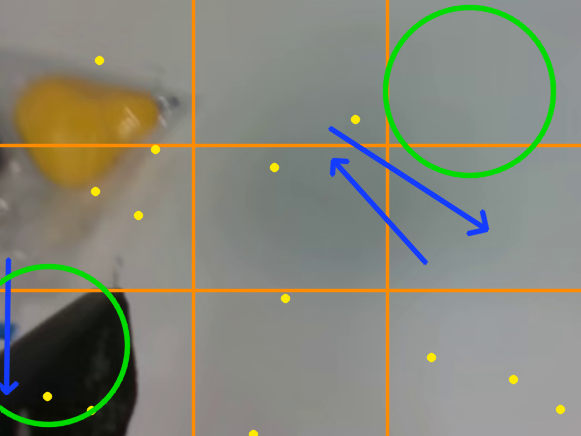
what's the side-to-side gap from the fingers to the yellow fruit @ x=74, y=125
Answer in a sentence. It's 211mm left.
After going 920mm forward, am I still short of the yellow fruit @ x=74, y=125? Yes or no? no
